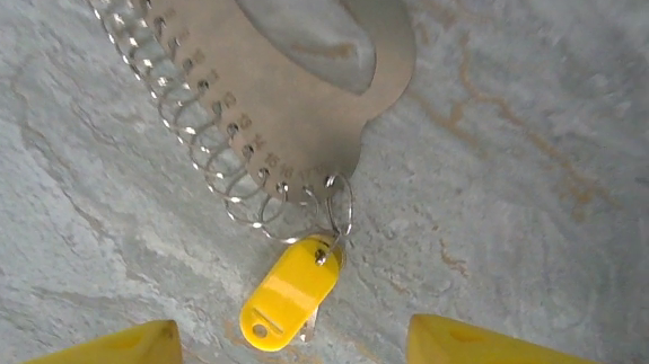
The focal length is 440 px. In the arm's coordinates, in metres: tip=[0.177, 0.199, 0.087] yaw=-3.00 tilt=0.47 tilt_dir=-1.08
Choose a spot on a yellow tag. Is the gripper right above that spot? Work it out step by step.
Yellow tag: at (290, 292)
Going straight down, the gripper lands at: (326, 269)
Offset right in the picture ≈ -0.013 m
Offset up in the picture ≈ -0.009 m
Picture right, in the arm's axes = (cos(yaw), sin(yaw)) = (cos(-3.00), sin(-3.00)) = (-0.990, -0.141)
Picture up, in the arm's axes = (-sin(yaw), cos(yaw)) = (0.141, -0.990)
Move = offset right * picture right + offset up * picture up = -0.013 * (-0.990, -0.141) + (-0.009) * (0.141, -0.990) = (0.012, 0.011) m
New position = tip + move = (0.177, 0.199) + (0.012, 0.011) = (0.189, 0.210) m
Length of the move = sqrt(0.012^2 + 0.011^2) = 0.016 m
Lined up (within 0.02 m)? 0.016 < 0.02, so yes
